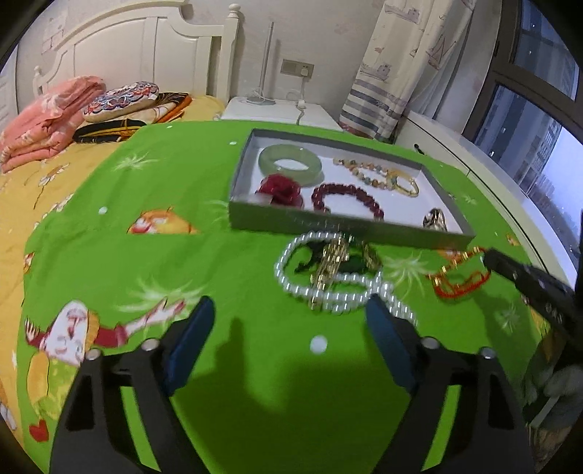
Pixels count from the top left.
Point (376,261) sits 7.5 in from the camera.
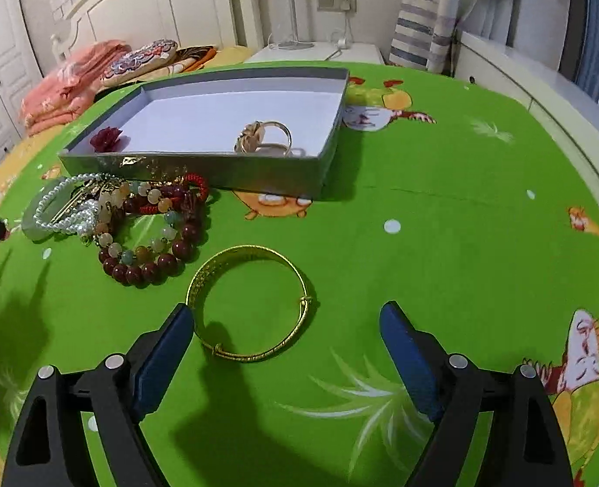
Point (443,196) sits 6.5 in from the camera.
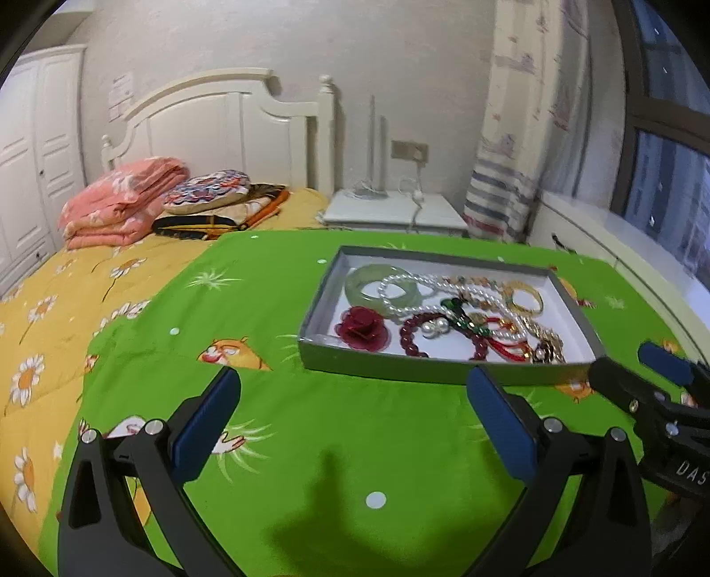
Point (310,315) sits 9.1 in from the camera.
